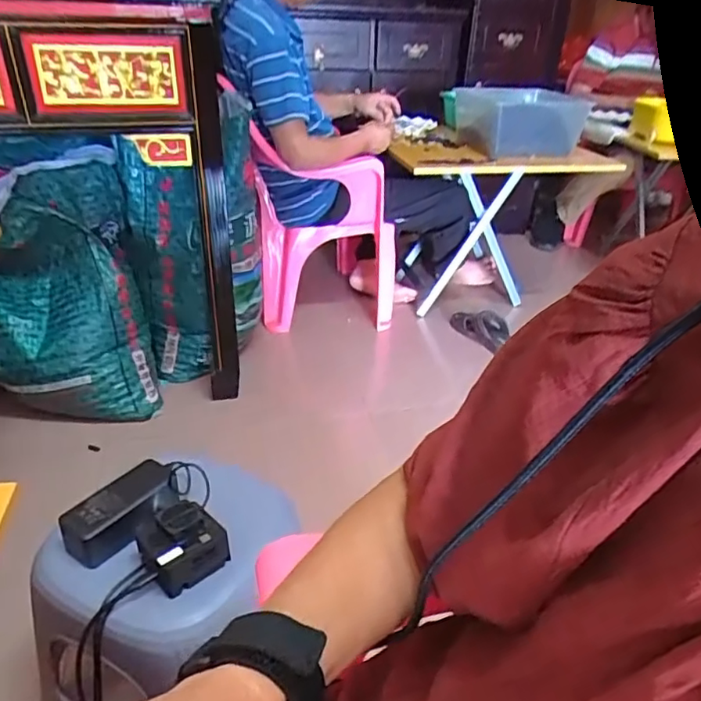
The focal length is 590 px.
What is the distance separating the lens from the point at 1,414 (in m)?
1.32

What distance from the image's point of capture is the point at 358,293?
2.00 meters

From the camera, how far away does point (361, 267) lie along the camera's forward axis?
1991 mm

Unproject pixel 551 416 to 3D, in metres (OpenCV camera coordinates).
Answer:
(0.090, 0.029, 0.263)

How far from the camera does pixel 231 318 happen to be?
143.0cm

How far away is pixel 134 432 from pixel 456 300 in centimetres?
114.6

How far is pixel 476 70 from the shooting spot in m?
2.23

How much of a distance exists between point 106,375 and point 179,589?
2.646ft

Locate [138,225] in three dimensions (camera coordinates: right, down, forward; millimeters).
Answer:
(-498, -294, 1388)

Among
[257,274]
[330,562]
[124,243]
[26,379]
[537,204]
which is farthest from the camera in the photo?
[537,204]

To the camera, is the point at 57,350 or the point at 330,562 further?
the point at 57,350

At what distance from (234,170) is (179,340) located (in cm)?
48.0

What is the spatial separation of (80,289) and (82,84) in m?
0.47

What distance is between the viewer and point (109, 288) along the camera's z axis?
1335 millimetres

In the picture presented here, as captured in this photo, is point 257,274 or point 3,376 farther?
point 257,274

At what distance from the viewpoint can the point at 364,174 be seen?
1550mm

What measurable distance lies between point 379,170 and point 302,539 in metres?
1.29

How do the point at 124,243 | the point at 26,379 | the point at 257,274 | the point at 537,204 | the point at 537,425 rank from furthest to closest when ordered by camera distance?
1. the point at 537,204
2. the point at 257,274
3. the point at 124,243
4. the point at 26,379
5. the point at 537,425

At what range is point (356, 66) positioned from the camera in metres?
2.15

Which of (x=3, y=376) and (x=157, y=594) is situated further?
(x=3, y=376)

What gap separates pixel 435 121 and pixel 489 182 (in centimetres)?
36.6

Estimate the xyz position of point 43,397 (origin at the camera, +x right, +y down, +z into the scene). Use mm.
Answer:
(-666, 101, 1277)

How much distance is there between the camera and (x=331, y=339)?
200.7cm
